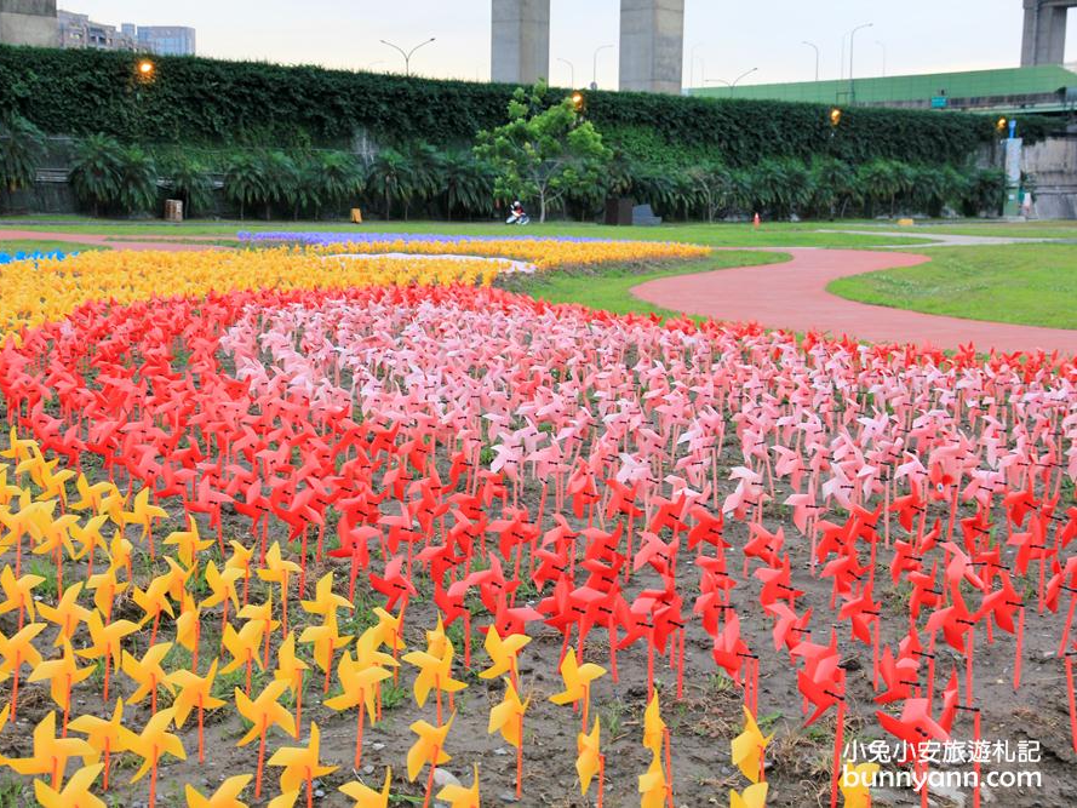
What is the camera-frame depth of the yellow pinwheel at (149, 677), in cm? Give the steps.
Edge pixels: (151, 645), (151, 712)
True size across the line of sight: about 15.9 cm
Apparent size = 712 - 645 = 67 px
Focal length: about 1210 px
Distance from the camera = focal length * true size / apparent size = 1210 * 15.9 / 67 = 287.1 cm
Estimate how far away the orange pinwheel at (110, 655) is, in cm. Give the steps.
Edge pixels: (138, 624), (104, 699)
True size across the line of sight: about 20.8 cm
Apparent size = sqrt((138 - 104)^2 + (699 - 624)^2) = 82 px
Distance from the camera = focal length * true size / apparent size = 1210 * 20.8 / 82 = 306.9 cm
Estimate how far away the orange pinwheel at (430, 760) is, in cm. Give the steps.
Edge pixels: (425, 720), (423, 807)
True size across the line of sight: about 17.8 cm
Apparent size = sqrt((425 - 423)^2 + (807 - 720)^2) = 87 px
Distance from the camera = focal length * true size / apparent size = 1210 * 17.8 / 87 = 247.6 cm
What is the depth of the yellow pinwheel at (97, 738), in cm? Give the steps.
Edge pixels: (70, 721), (108, 788)
True size across the line of sight: about 16.0 cm
Apparent size = sqrt((108 - 70)^2 + (788 - 721)^2) = 77 px
Distance from the camera = focal length * true size / apparent size = 1210 * 16.0 / 77 = 251.4 cm
